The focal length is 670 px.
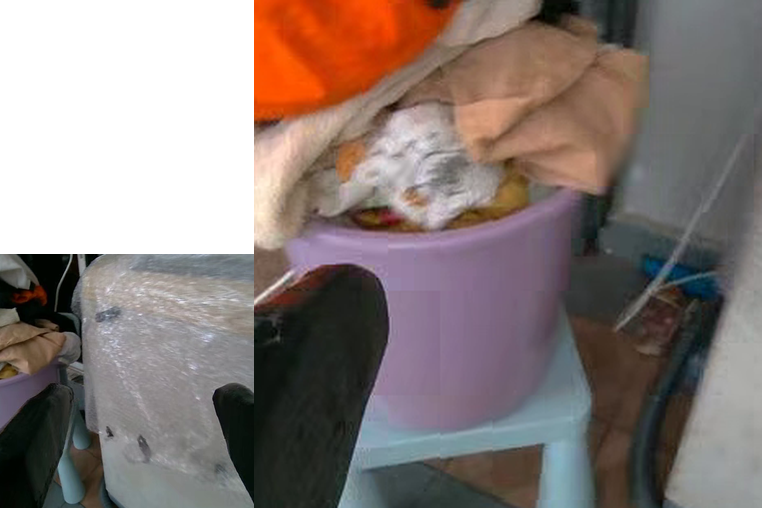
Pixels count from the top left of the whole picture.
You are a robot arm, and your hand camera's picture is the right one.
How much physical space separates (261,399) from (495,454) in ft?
2.98

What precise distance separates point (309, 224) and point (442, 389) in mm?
213

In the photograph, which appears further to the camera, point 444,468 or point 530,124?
point 444,468

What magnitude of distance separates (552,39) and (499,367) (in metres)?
0.29

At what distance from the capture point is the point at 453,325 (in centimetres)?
54.0

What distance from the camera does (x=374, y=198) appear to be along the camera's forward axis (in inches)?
18.49

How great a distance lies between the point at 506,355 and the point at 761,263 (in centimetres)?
23.7

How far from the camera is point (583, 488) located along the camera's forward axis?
2.625 ft

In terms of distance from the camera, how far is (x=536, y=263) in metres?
0.53

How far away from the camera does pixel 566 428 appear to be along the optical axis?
0.71 meters

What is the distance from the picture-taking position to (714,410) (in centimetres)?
66.3

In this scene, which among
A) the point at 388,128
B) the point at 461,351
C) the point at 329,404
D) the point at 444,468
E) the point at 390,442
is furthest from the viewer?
the point at 444,468

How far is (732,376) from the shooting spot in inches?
23.85

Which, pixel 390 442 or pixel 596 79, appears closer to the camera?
pixel 596 79

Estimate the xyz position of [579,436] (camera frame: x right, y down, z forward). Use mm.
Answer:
(81, 207, 743)

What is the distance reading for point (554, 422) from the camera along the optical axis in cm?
70.0

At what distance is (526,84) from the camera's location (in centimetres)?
45.3

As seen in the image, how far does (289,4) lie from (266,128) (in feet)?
0.29

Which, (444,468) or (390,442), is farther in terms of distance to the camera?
(444,468)

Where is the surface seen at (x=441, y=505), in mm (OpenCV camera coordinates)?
(-89, 338, 893)

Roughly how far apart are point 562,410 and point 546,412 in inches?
0.69

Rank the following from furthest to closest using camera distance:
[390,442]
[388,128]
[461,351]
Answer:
[390,442], [461,351], [388,128]

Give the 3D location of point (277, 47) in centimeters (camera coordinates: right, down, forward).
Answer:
(-13.1, -11.7, 38.7)
